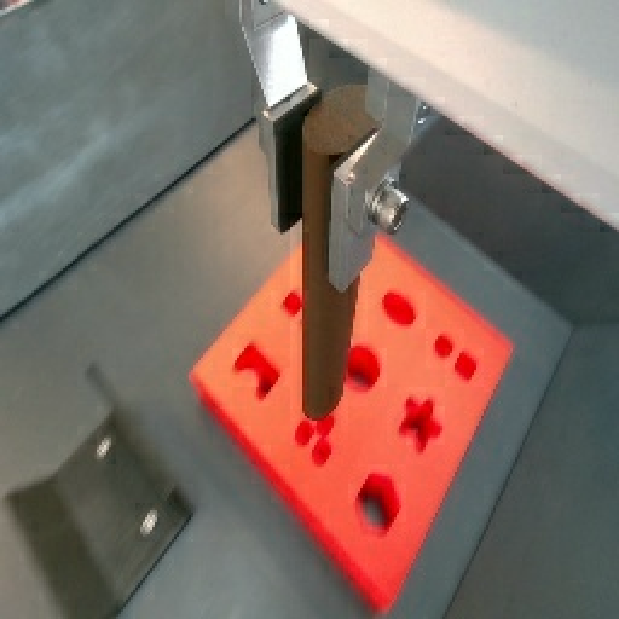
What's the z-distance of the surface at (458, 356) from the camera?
0.381 metres
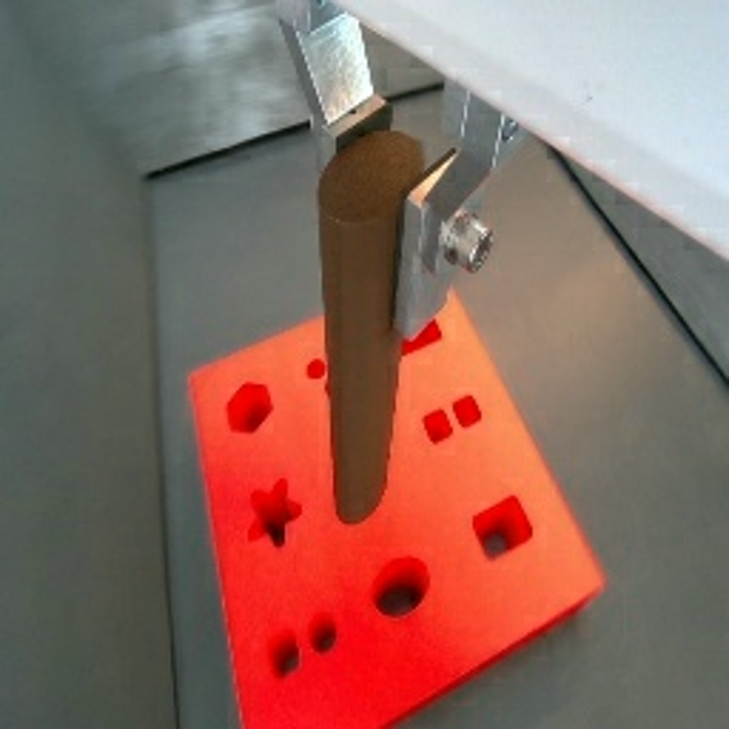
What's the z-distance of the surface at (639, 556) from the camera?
0.335 metres
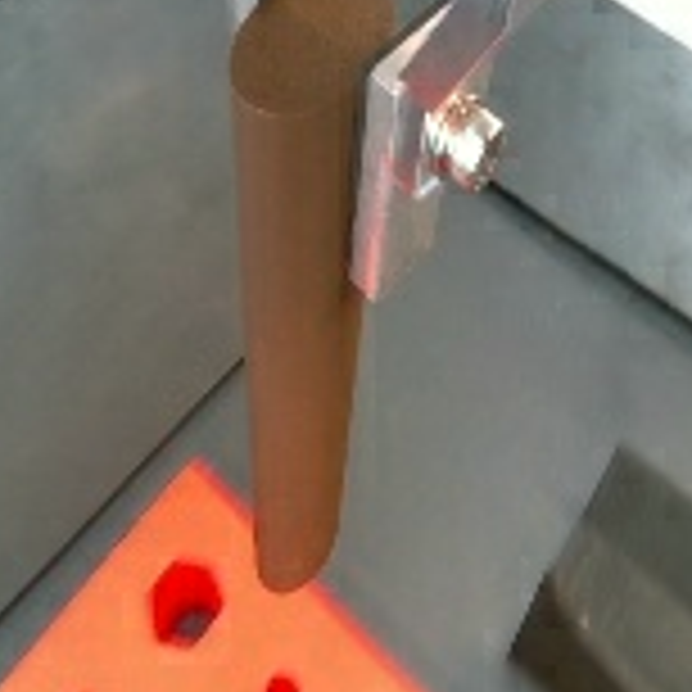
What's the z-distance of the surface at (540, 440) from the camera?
0.450 metres
